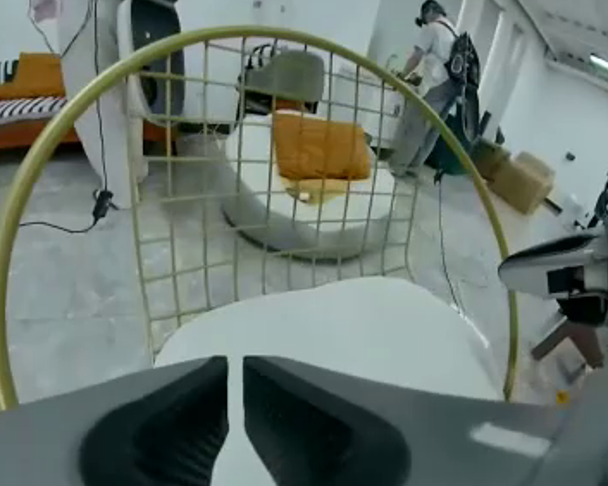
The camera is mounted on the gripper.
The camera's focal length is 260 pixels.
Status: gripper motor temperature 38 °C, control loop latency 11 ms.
Answer this for the image: the point at <69, 207> closer to the camera than the point at <135, 276>?
Answer:
No.
Check whether the distance from the camera to the point at <314, 197> exceeds 200 cm.
Answer:
No.
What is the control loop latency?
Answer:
11 ms
Is it the point at <254, 168> or the point at <300, 6> that's farther from the camera?
Answer:
The point at <300, 6>.
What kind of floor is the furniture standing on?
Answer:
A smooth, light grey floor
Camera distance of the orange sofa @ <4, 99> (cm)?
Answer:
87.4 cm.
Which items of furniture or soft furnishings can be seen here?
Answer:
Wire-grid chair, round white seat, cushions, sofa
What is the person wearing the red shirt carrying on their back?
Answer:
The person's shirt is white, not red, and they have a dark backpack on.
